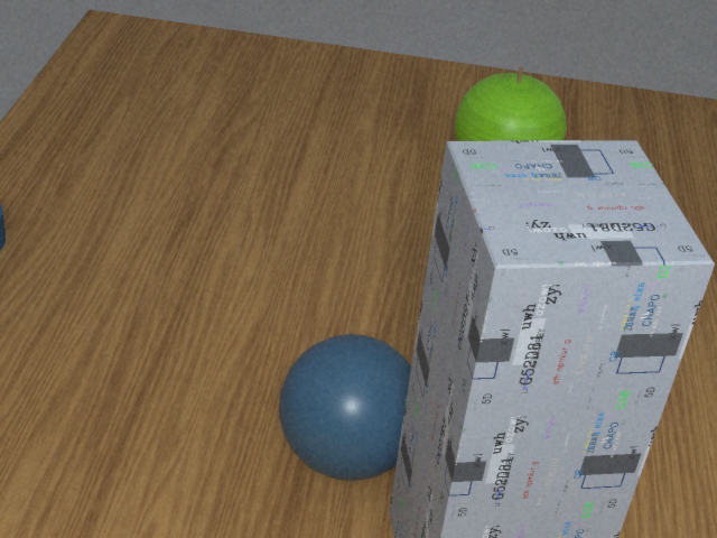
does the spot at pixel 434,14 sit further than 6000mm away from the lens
no
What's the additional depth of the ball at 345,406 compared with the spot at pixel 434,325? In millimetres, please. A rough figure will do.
around 67mm
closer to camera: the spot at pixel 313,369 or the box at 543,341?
the box at 543,341
